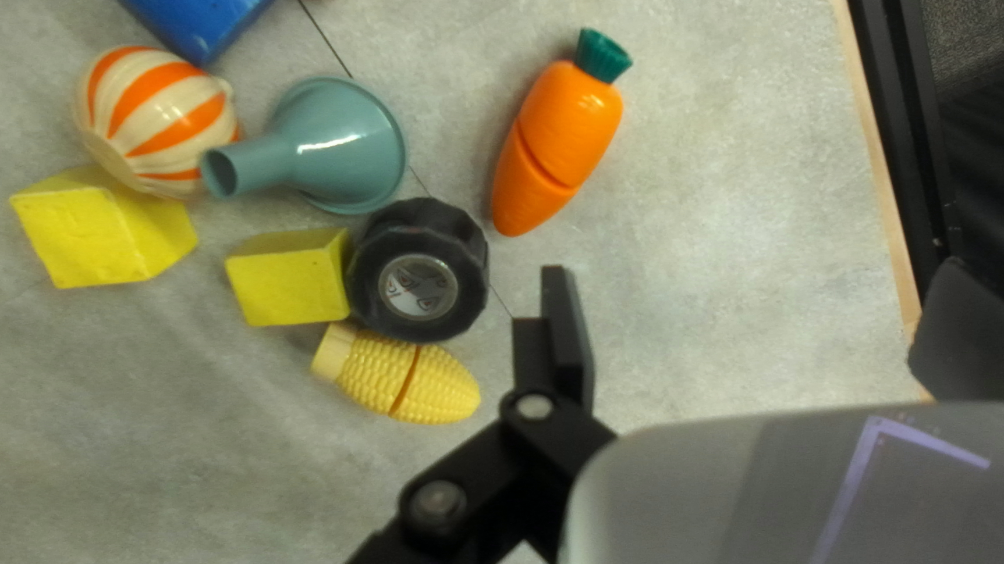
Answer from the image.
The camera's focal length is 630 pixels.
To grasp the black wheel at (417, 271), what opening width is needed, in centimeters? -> 5.4
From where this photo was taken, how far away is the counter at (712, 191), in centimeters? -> 26.1
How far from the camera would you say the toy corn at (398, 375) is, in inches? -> 10.5
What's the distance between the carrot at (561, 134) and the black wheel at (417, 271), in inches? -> 3.1
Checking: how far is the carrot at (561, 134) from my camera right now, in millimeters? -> 214
